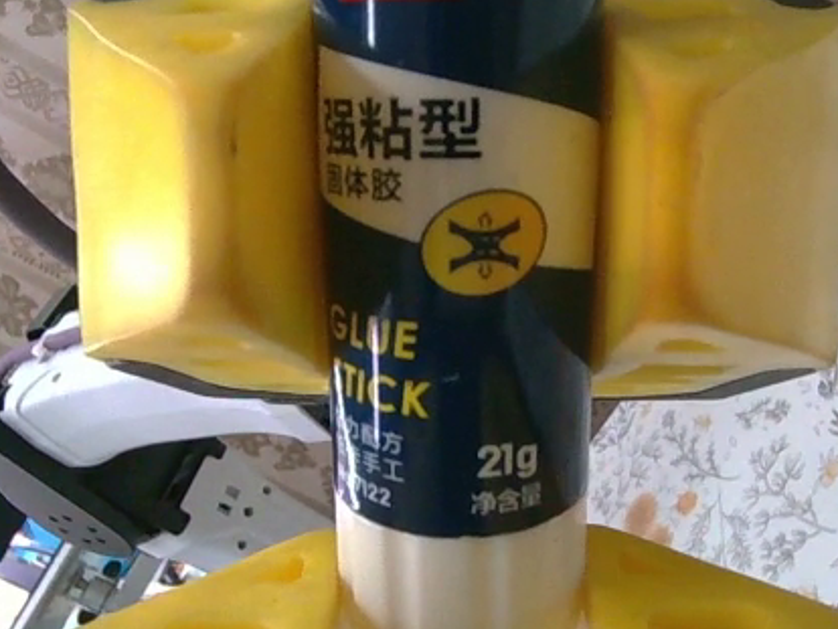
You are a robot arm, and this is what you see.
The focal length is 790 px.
What's the left-right and up-down distance between where the gripper is pointing and the glue stick?
Answer:
1 millimeter to the left, 49 millimeters up.
